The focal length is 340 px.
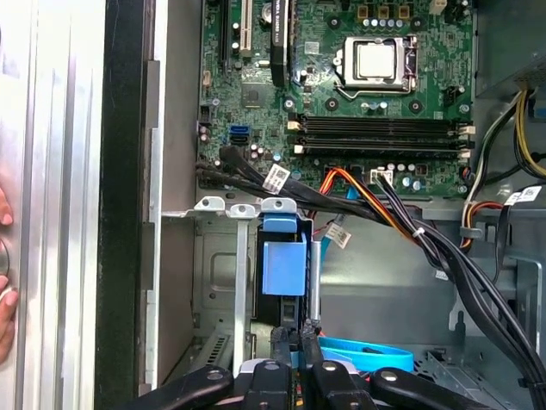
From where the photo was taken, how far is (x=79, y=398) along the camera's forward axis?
1.084 ft

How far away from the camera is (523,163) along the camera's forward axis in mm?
276

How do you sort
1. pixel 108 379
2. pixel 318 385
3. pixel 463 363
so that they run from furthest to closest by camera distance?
pixel 463 363 → pixel 108 379 → pixel 318 385

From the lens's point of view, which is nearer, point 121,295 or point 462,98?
point 121,295

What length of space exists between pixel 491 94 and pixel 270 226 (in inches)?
10.40

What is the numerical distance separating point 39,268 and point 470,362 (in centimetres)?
41.6

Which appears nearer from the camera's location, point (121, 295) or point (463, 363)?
point (121, 295)

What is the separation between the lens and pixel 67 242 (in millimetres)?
334

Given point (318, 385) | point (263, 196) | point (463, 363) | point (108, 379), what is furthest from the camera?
point (463, 363)

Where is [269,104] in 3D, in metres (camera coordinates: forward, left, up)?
(0.309, 0.003, 0.091)

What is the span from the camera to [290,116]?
0.30 metres

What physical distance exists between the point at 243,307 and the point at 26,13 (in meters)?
0.37

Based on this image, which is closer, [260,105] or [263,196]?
[263,196]

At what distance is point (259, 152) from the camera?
306 millimetres

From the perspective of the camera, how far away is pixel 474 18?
1.022 ft

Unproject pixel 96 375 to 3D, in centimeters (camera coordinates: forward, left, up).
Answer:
(15.2, 8.0, -7.7)

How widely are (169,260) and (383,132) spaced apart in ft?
0.68

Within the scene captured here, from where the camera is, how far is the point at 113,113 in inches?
6.04

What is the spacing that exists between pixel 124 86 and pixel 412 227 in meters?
0.21

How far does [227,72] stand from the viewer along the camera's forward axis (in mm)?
311

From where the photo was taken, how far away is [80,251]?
333mm

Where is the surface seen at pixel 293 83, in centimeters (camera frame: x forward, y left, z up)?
(30.9, -1.8, 11.0)

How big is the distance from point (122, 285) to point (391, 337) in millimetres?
262
